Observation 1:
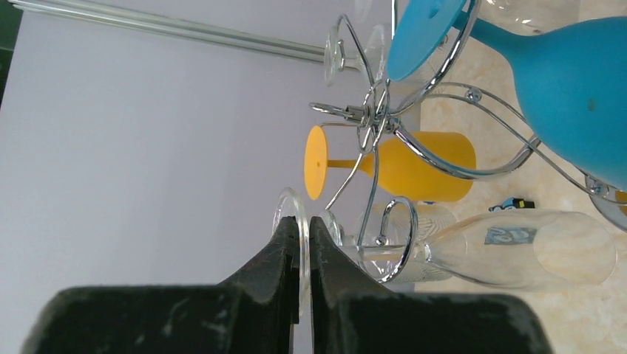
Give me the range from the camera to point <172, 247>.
Close to 69.1cm.
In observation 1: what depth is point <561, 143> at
16.9cm, roughly.
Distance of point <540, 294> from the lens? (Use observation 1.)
Looks like 42.9cm.
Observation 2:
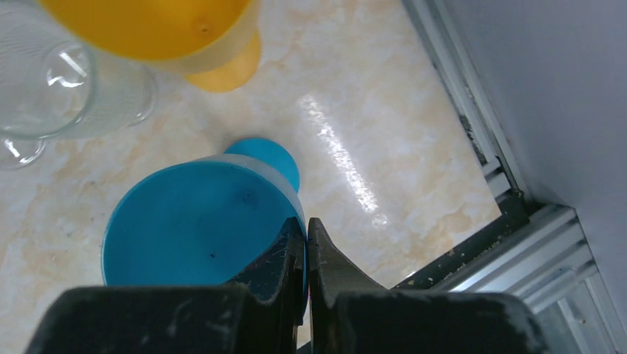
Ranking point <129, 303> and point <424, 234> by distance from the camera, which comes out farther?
Probably point <424, 234>.
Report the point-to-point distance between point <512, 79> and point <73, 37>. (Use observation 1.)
Estimated: 89.0cm.
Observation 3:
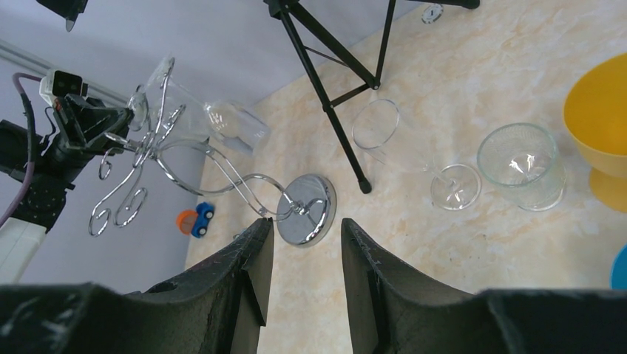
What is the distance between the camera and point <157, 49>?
It's roughly 75.2cm from the lens.
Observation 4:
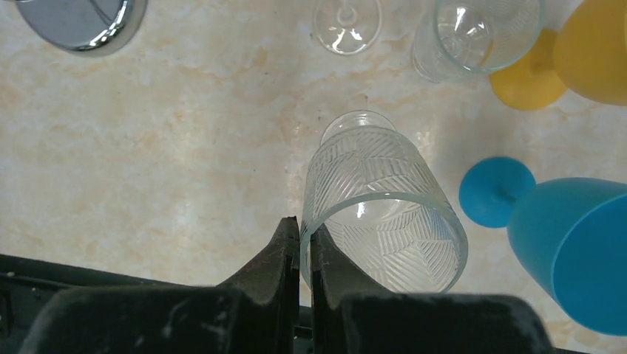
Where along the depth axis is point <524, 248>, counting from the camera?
Depth: 20.3cm.
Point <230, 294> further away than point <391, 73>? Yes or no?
No.
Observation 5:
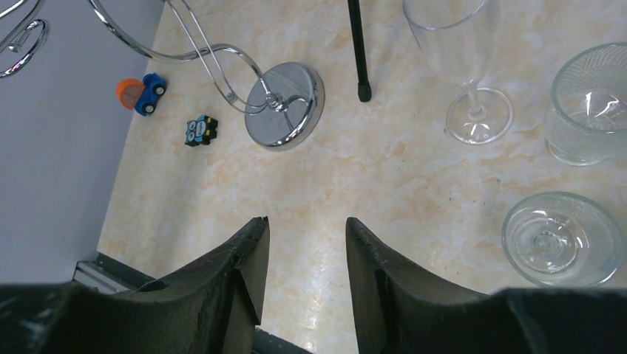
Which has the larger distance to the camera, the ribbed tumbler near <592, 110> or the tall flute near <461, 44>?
The ribbed tumbler is farther.
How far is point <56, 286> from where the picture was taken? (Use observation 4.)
Somewhere near 42.2cm.
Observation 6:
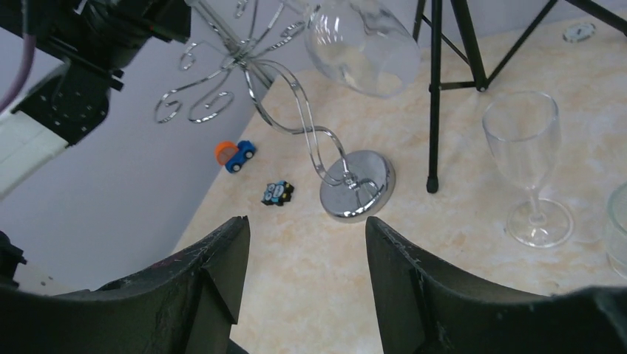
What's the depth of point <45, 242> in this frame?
That's 68.4cm.
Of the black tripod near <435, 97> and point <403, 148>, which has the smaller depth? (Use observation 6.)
The nearer one is the black tripod near <435, 97>.
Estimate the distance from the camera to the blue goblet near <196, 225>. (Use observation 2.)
That's 15.8cm.
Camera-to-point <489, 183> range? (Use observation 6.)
Depth: 46.2cm.
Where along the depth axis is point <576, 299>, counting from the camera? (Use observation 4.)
19.0cm.
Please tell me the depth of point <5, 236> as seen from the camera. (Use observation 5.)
Maybe 64.6cm.
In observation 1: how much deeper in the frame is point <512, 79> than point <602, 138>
37.0cm farther.
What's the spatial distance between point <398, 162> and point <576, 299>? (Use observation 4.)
My estimate is 15.7cm.
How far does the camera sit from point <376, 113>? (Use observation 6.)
I'd say 67.9cm.
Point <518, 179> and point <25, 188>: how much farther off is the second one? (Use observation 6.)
35.6cm behind.
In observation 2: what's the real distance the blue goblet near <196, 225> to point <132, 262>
About 3.4cm, straight-line.
